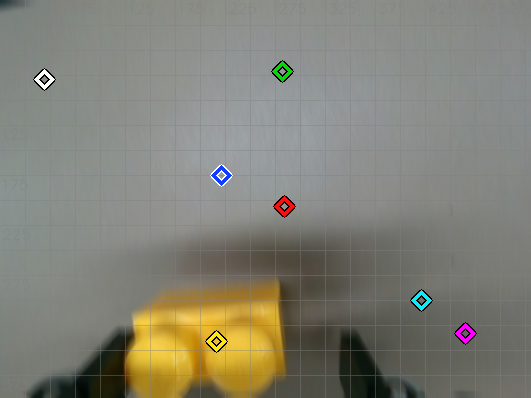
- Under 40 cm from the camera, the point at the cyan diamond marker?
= yes
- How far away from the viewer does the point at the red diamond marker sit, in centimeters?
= 17.8
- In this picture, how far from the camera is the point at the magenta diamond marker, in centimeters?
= 17.5
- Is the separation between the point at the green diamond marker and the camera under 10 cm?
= no
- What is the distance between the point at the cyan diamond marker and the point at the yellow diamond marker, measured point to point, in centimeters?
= 10.8
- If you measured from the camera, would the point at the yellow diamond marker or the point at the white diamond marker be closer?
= point at the yellow diamond marker
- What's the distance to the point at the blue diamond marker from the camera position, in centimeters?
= 17.9
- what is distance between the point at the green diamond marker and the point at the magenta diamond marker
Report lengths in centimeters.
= 16.3
